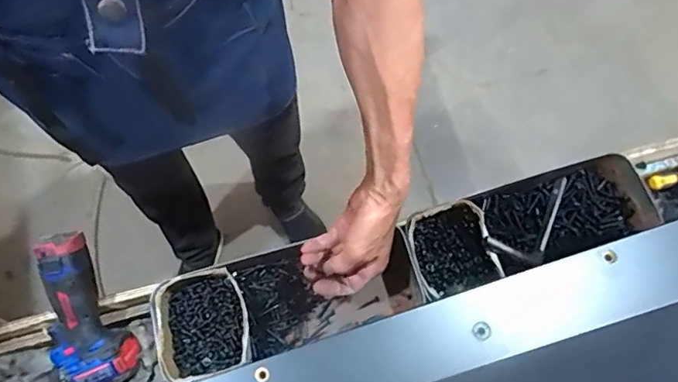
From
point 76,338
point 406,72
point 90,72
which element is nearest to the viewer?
point 406,72

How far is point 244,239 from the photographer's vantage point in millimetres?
1297

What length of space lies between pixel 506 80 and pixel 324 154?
56.6cm

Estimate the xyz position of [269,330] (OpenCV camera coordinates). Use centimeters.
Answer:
(-8.6, 17.4, 66.0)

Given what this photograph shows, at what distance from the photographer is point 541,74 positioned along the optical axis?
4.871ft

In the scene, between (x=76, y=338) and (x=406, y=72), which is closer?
(x=406, y=72)

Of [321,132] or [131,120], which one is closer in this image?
[131,120]

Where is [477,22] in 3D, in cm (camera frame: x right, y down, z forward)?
(39.8, -48.5, 150.7)

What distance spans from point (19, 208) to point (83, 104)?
3.061ft

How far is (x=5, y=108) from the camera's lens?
1383 millimetres

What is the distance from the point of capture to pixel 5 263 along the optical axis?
1.306 m

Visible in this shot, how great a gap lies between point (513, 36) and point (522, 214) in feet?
3.249

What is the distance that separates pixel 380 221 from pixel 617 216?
0.362m

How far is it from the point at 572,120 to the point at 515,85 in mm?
201

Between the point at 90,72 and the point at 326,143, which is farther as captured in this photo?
the point at 326,143

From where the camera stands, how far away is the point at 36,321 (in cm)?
66.5

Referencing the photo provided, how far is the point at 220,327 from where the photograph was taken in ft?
2.130

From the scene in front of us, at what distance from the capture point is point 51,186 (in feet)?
4.519

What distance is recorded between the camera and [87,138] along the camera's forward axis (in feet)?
2.159

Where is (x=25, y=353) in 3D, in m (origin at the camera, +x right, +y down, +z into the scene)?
(-0.407, 0.212, 0.694)

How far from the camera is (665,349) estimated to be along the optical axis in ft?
1.383

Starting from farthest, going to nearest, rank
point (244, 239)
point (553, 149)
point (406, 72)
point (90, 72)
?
point (553, 149) → point (244, 239) → point (90, 72) → point (406, 72)

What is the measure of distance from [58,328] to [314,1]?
0.951 meters
